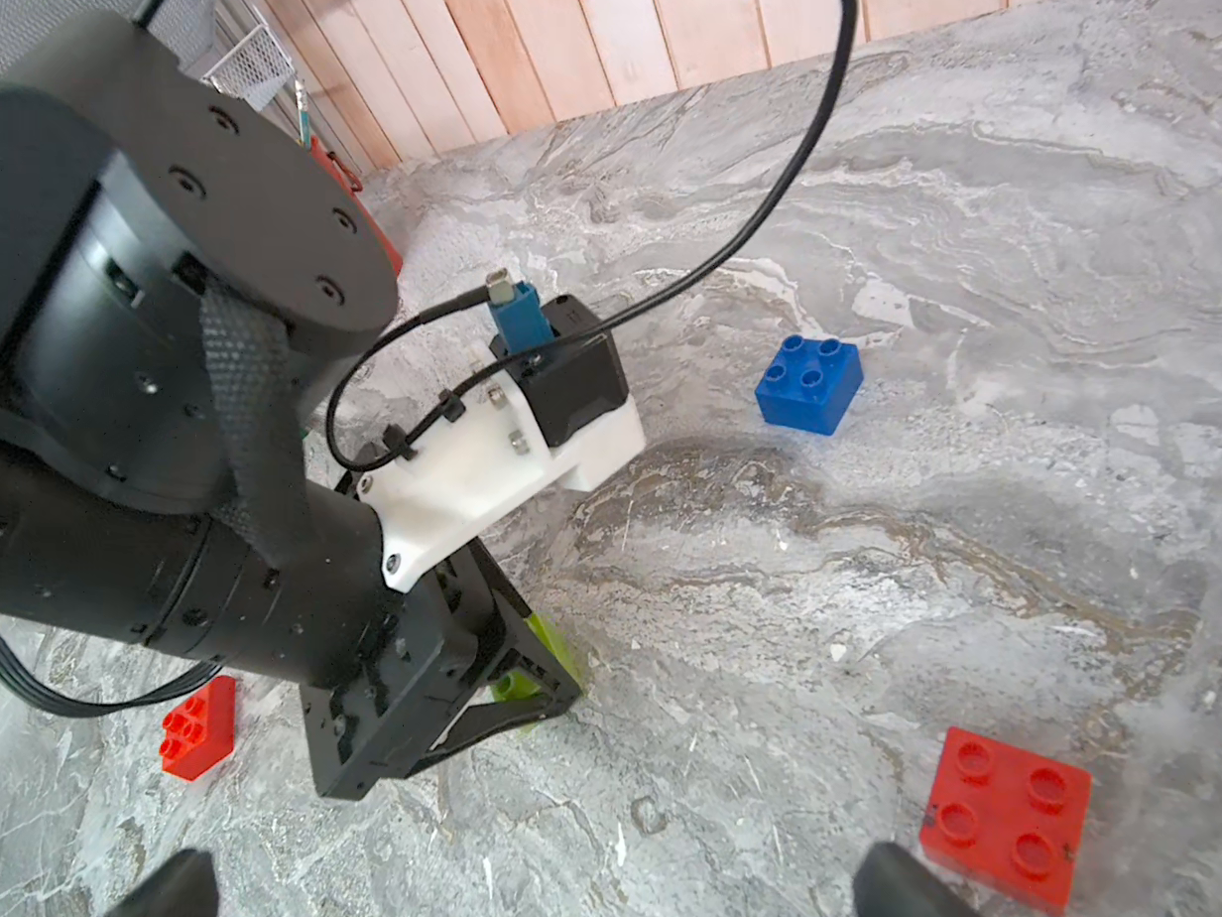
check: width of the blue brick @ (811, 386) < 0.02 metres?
no

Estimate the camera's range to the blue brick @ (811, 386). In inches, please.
11 inches

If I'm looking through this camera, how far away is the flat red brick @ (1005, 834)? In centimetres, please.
17 centimetres

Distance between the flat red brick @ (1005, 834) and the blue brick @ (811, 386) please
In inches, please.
6 inches

